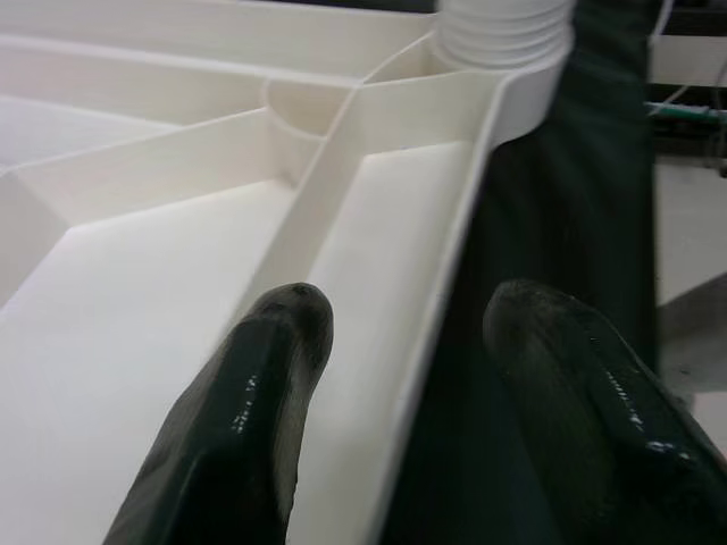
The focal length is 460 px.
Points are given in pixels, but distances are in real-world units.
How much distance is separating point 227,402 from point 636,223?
0.201 m

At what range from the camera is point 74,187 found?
22.1 cm

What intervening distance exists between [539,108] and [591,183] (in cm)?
4.6

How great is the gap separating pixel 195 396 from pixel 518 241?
0.553ft

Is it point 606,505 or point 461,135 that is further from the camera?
point 461,135

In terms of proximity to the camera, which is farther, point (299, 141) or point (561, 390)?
point (299, 141)

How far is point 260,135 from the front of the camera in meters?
0.210

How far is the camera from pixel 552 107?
0.250 m

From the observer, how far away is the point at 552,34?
0.657ft

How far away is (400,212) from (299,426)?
137 millimetres

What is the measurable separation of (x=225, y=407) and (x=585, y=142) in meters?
0.232

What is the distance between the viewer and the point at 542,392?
0.240 feet

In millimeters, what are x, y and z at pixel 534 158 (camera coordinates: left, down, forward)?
(-83, -56, 229)

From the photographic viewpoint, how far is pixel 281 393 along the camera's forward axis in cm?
6.5

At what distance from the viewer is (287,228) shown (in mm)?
173

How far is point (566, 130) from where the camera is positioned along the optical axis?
240 millimetres

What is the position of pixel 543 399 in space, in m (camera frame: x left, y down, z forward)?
(-0.028, 0.020, 0.073)

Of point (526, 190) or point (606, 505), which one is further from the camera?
point (526, 190)

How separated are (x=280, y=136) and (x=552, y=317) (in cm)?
16.2

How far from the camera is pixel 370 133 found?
0.720 feet

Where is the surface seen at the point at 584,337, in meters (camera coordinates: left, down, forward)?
(-0.033, 0.010, 0.071)
